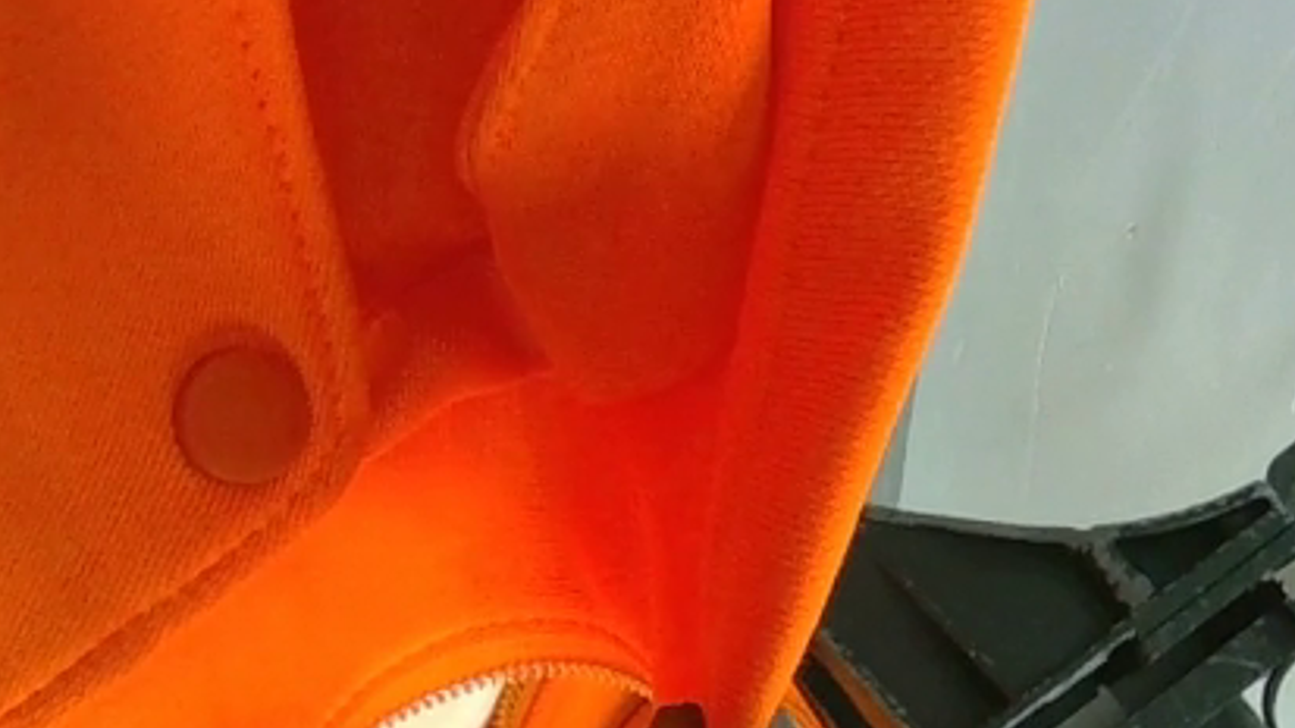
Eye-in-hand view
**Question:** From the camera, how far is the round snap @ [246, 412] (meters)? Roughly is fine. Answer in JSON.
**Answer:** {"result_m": 0.15}

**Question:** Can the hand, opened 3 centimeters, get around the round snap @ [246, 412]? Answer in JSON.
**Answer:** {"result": true}

